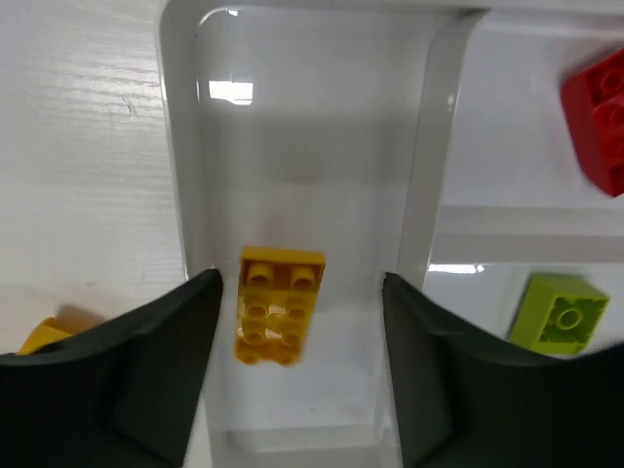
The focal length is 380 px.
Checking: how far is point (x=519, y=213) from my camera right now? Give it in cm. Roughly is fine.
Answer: 20 centimeters
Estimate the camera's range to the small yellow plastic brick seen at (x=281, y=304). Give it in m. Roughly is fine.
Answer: 0.15 meters
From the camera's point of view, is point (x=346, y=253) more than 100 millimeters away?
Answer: Yes
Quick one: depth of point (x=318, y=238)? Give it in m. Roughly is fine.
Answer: 0.20 meters
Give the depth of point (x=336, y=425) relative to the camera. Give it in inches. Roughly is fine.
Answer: 10 inches
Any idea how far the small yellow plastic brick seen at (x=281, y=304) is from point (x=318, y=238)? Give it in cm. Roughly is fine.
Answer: 6 centimeters
